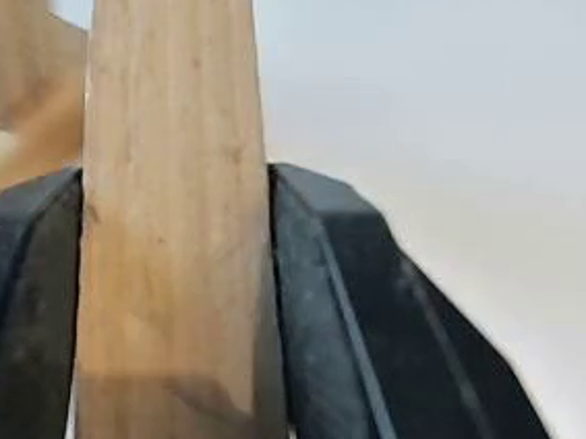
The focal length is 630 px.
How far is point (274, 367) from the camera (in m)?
0.083
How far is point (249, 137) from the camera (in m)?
0.102
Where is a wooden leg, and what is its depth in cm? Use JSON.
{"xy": [177, 307], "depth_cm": 8.8}
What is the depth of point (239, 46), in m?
0.111
